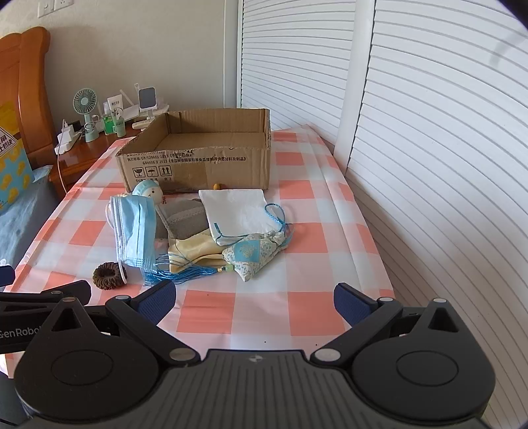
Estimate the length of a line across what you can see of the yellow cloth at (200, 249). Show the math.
Physical size ≈ 6.5 cm
Edge pixels: (168, 254), (223, 246)
Apparent size = √((223 − 168)² + (254 − 246)²) = 56 px
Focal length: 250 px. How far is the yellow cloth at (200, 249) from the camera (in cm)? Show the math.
Depth = focal length × physical size ÷ apparent size = 250 × 6.5 ÷ 56 = 29.0 cm
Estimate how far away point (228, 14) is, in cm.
78.2
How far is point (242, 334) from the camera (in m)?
0.220
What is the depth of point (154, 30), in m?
0.725
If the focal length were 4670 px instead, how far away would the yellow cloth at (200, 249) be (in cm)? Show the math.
Depth = focal length × physical size ÷ apparent size = 4670 × 6.5 ÷ 56 = 542.1 cm
